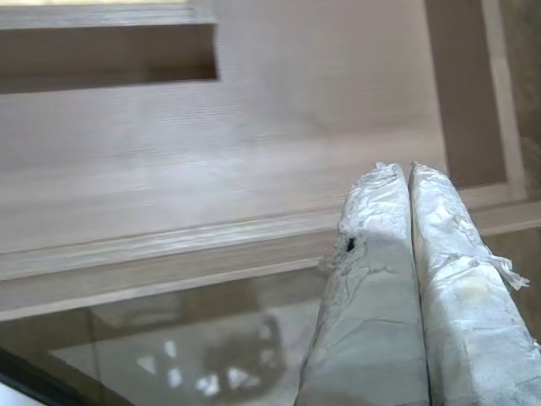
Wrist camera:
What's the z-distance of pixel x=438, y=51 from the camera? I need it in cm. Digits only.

53.9

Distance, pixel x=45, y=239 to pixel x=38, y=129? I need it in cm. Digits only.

10.3

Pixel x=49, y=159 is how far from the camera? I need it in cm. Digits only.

53.2

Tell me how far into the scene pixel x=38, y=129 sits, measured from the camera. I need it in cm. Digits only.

53.2

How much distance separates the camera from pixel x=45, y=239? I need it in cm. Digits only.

53.0

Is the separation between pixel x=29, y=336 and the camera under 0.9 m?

Yes

